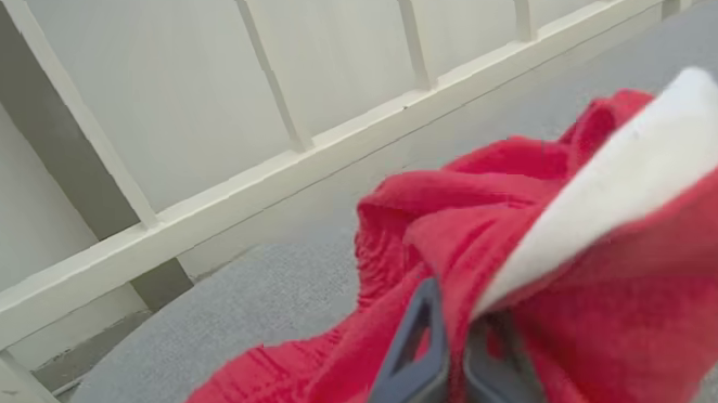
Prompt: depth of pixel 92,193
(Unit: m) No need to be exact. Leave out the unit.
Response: 0.55

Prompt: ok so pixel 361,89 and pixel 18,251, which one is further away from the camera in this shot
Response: pixel 361,89

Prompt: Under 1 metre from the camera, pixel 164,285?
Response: Yes

